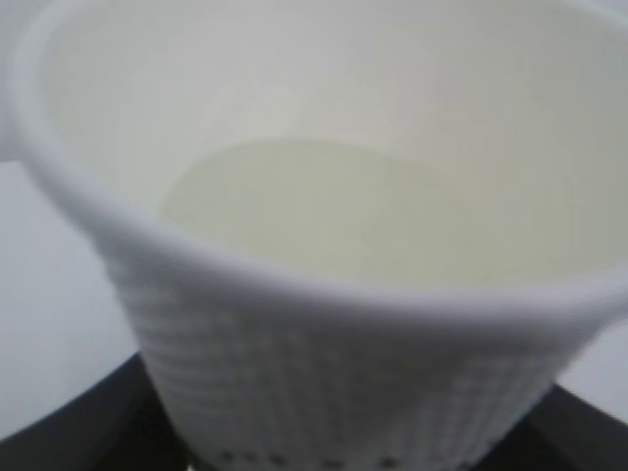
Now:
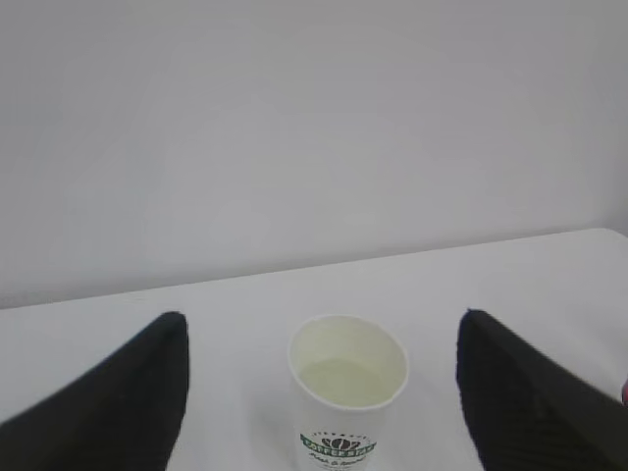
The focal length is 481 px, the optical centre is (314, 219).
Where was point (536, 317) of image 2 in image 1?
out of view
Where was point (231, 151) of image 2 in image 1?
out of view
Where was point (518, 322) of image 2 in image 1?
out of view
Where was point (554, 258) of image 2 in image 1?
out of view
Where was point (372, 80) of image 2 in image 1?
out of view
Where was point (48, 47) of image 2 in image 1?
out of view
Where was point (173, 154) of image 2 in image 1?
out of view
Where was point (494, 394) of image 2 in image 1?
on the gripper
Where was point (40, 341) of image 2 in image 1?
out of view
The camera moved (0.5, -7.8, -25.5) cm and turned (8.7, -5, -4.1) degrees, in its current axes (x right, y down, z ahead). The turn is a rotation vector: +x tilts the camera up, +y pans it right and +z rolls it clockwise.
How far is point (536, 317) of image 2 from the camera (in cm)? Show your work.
Same point in image 1: out of view, so can't triangulate
Depth ≈ 56.5 cm
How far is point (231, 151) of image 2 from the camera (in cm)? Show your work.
Same point in image 1: out of view, so can't triangulate
Depth ≈ 51.2 cm
